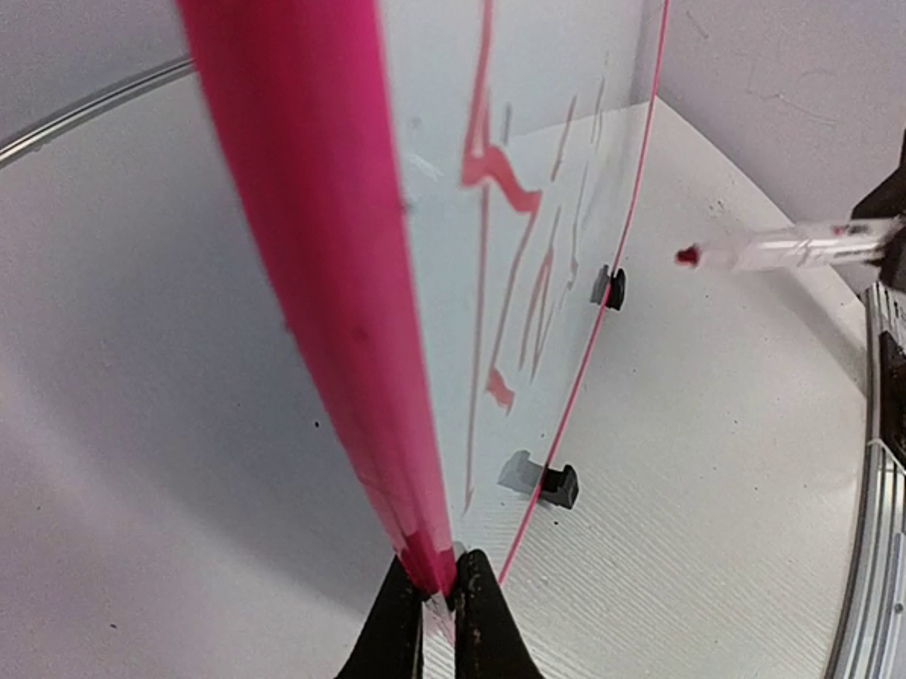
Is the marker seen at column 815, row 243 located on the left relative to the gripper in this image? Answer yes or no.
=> No
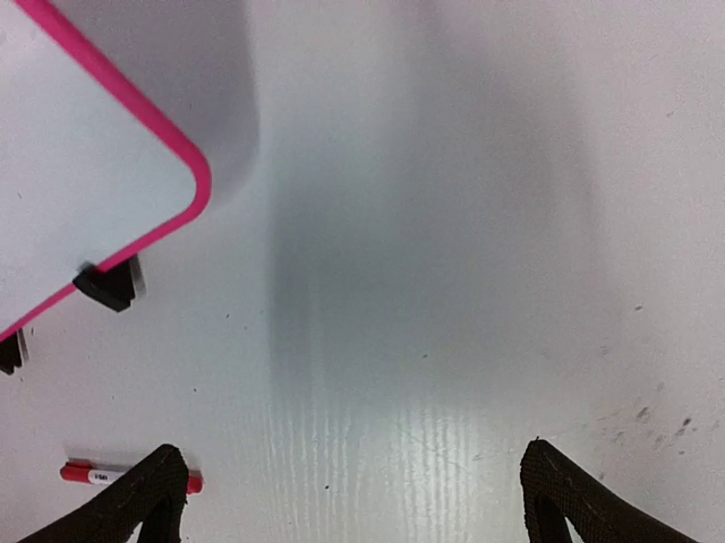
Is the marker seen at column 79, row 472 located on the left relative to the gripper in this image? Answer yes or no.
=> Yes
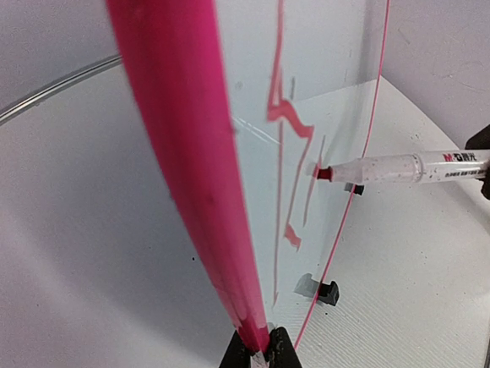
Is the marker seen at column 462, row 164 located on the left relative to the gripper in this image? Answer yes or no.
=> No
